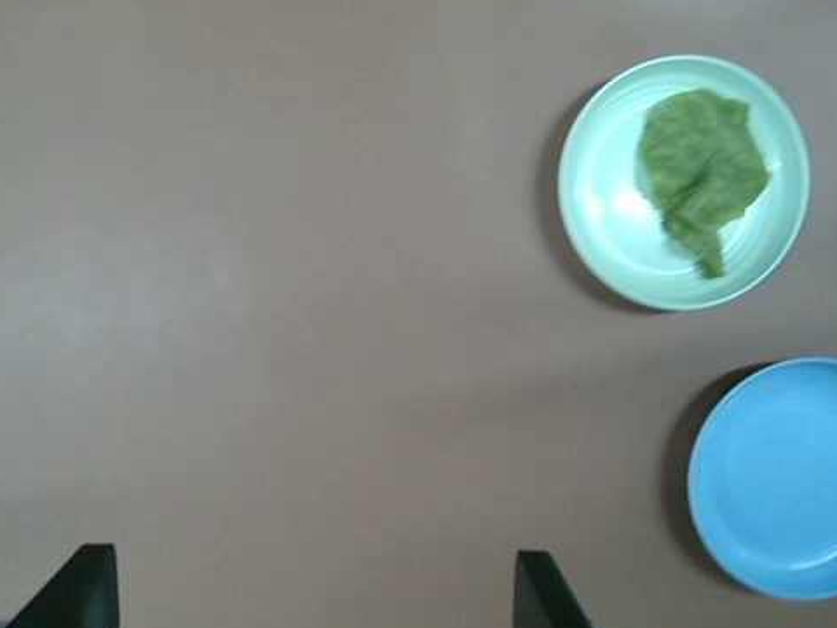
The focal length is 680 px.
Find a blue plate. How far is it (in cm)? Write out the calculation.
Pixel: (818, 477)
Edge pixels: (799, 360), (799, 600)
Span in the image = 600 - 360 = 240 px
Physical span ≈ 19.6 cm
Distance from the camera = focal length × physical span / span in the image = 680 × 19.6 / 240 = 55.5 cm
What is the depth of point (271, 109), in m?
0.55
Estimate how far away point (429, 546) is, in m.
0.56
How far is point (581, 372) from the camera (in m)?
0.56
